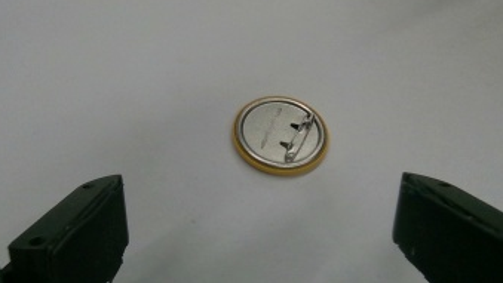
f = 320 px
Ignore everything else; how wide is the round pin badge in millimetres? Answer in a sentence.
For the round pin badge, the width is 43 millimeters.
